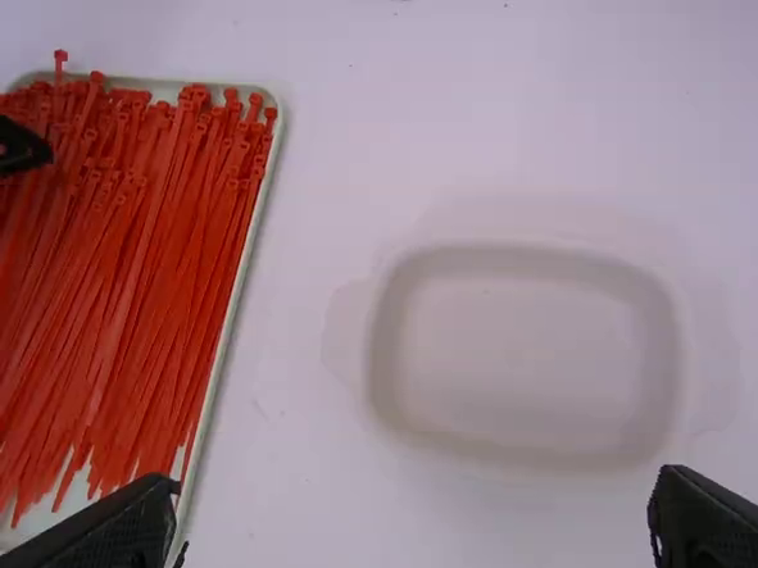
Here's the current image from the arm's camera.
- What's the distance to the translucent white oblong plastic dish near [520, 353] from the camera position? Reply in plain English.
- From the lens, the translucent white oblong plastic dish near [520, 353] is about 33.2 centimetres away.
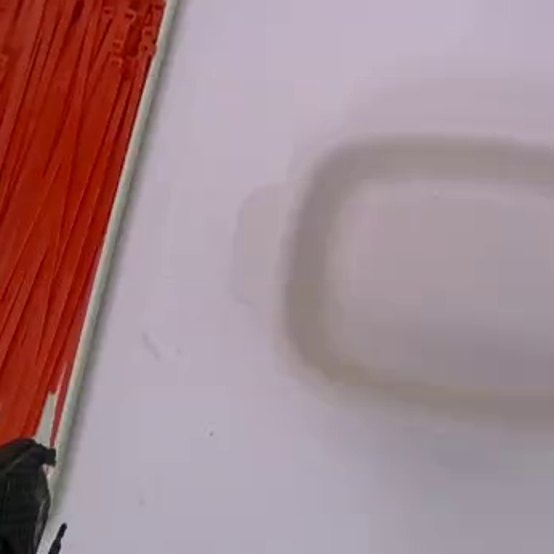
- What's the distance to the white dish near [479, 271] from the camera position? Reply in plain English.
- From the lens, the white dish near [479, 271] is about 33.1 centimetres away.
